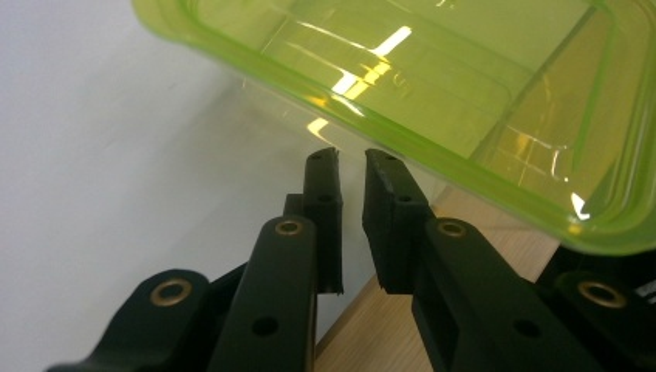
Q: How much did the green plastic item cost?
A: Can't tell from the photo.
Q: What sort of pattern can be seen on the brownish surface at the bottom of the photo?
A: It has a light wood-grain pattern.
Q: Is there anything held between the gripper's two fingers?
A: No, there's nothing between them.
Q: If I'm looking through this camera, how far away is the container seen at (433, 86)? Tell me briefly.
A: The container seen at (433, 86) sits about 16.0 cm away.
